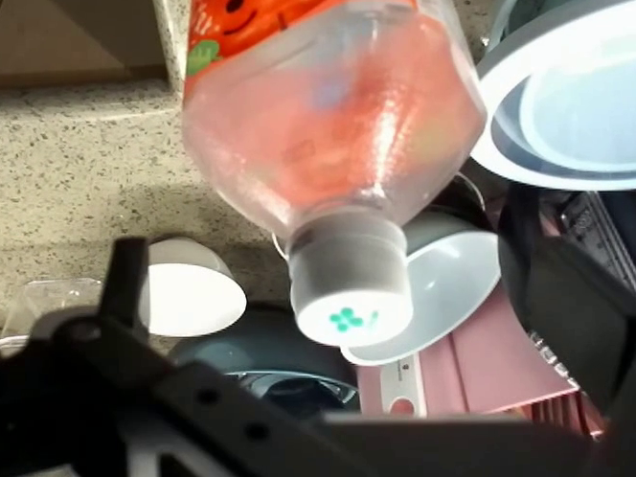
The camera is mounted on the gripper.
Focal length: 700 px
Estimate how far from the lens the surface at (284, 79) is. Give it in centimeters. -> 19.5 cm
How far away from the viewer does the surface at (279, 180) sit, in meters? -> 0.200 m
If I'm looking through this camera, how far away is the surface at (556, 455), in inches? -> 3.9 in
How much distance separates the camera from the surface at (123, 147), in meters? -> 0.559 m
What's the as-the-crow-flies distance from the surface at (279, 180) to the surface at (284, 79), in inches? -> 1.1 in
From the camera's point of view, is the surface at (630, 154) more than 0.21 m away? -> yes
